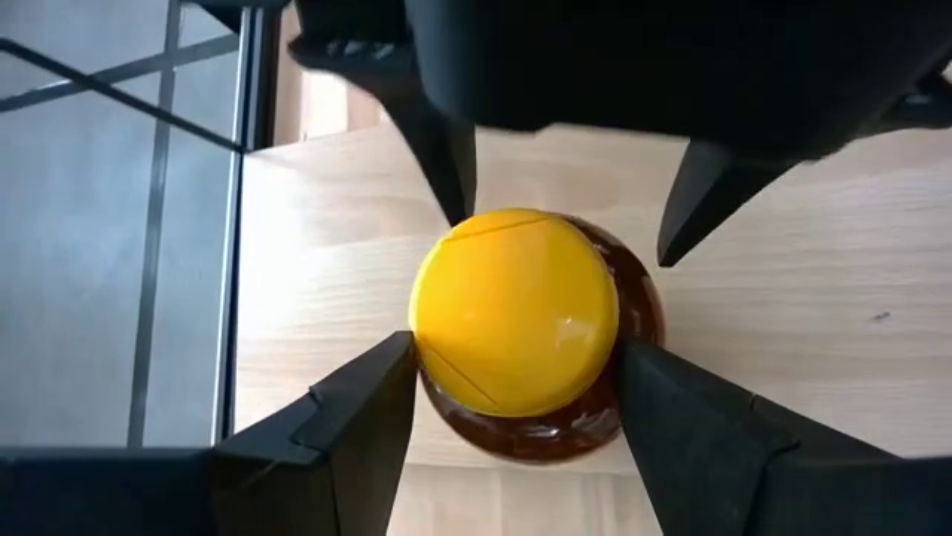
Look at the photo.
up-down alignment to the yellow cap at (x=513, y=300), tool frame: Up: 0.7 in
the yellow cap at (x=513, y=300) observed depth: 3.8 in
